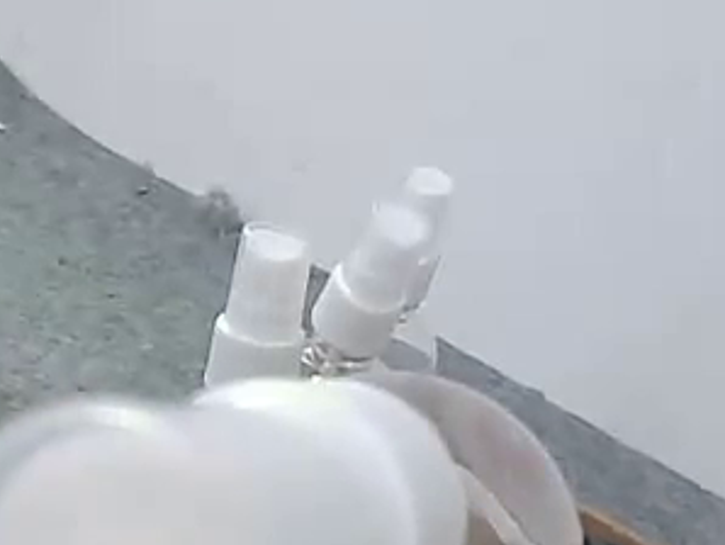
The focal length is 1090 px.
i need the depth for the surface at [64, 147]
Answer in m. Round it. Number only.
0.67

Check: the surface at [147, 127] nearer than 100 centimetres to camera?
Yes.

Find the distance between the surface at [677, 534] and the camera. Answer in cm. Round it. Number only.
46

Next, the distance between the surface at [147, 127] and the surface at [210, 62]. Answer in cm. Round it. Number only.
7

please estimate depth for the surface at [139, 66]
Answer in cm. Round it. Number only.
67

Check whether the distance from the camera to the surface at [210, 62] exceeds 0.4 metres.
Yes.

